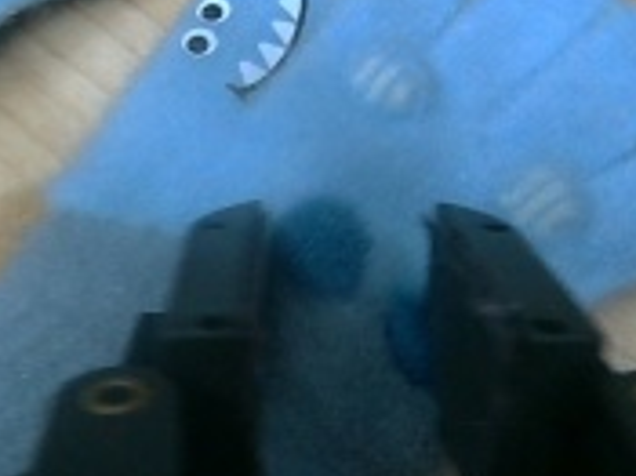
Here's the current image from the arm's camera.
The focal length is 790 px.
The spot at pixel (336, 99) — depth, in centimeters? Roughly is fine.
11
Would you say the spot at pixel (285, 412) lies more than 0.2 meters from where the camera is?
no
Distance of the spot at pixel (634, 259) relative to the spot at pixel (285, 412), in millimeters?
48
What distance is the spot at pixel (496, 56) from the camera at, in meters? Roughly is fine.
0.12
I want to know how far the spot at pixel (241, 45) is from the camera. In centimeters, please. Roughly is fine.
12
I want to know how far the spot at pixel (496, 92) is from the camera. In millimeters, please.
114
